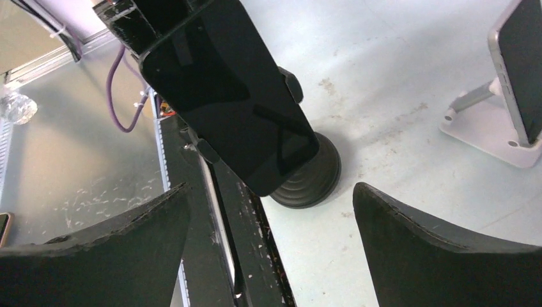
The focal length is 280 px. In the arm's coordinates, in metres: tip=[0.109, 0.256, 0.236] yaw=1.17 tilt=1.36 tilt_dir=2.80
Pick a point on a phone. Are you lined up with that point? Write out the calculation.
Phone: pixel (209, 68)
Where the gripper would land if lowered straight down: (320, 246)
Gap right in the image ≈ -0.032 m
Gap up in the image ≈ 0.070 m
Image right, in the arm's axes = (cos(yaw), sin(yaw)) = (cos(1.17), sin(1.17)) = (0.390, 0.921)
Image up, in the arm's axes = (-sin(yaw), cos(yaw)) = (-0.921, 0.390)
Move = gap right * image right + gap up * image up = -0.032 * (0.390, 0.921) + 0.070 * (-0.921, 0.390) = (-0.077, -0.002) m
Target = tip + move = (0.109, 0.256) + (-0.077, -0.002) = (0.032, 0.254) m
Distance to move = sqrt((-0.077)^2 + (-0.002)^2) = 0.077 m
Lined up (within 0.02 m)? 0.077 >= 0.02, so no
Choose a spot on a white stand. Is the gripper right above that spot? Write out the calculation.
White stand: pixel (477, 123)
Where the gripper would land if lowered straight down: (320, 246)
Gap right in the image ≈ 0.215 m
Gap up in the image ≈ 0.141 m
Image right, in the arm's axes = (cos(yaw), sin(yaw)) = (cos(1.17), sin(1.17)) = (0.390, 0.921)
Image up, in the arm's axes = (-sin(yaw), cos(yaw)) = (-0.921, 0.390)
Move = gap right * image right + gap up * image up = 0.215 * (0.390, 0.921) + 0.141 * (-0.921, 0.390) = (-0.046, 0.253) m
Target = tip + move = (0.109, 0.256) + (-0.046, 0.253) = (0.063, 0.509) m
Distance to move = sqrt((-0.046)^2 + 0.253^2) = 0.257 m
Lined up (within 0.02 m)? 0.257 >= 0.02, so no
